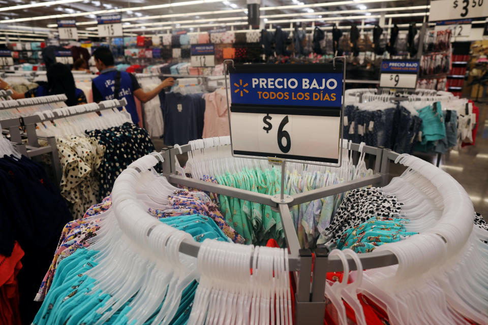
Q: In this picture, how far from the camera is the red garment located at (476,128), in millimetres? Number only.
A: 3063
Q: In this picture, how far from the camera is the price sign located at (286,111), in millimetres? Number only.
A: 1025
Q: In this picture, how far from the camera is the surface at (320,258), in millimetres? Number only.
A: 793
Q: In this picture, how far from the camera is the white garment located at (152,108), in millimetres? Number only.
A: 3477
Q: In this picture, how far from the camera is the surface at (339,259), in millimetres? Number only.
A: 801
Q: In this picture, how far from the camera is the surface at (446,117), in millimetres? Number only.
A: 2551
